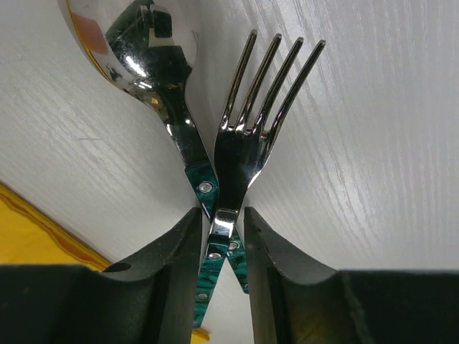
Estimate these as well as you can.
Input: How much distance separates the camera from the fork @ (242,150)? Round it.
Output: ~5 inches.
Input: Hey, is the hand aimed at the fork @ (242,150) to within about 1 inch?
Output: No.
